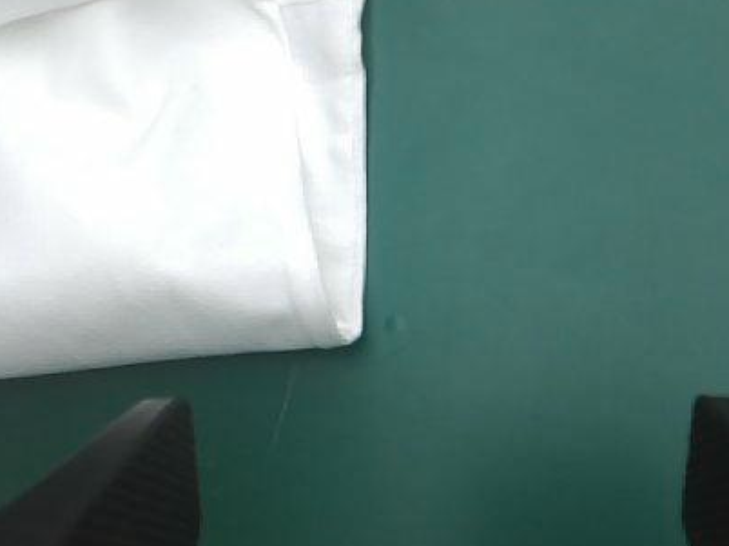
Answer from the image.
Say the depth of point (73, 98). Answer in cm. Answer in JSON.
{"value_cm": 32.3}
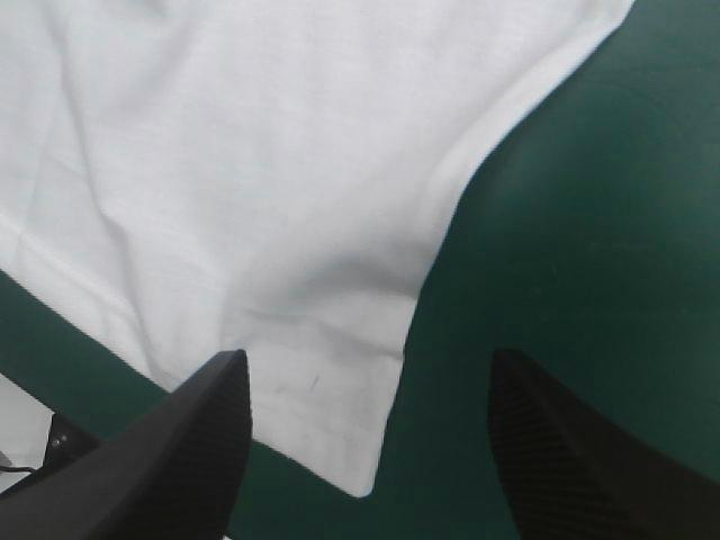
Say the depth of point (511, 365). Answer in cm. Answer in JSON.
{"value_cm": 10.9}
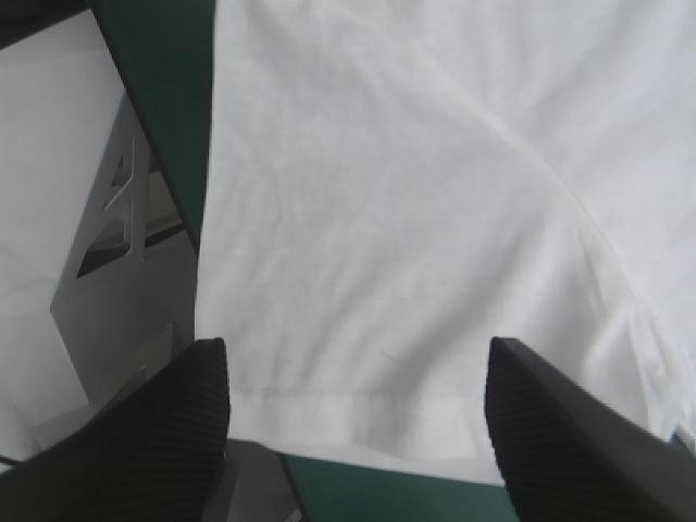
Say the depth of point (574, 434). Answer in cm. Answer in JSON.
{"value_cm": 8.0}
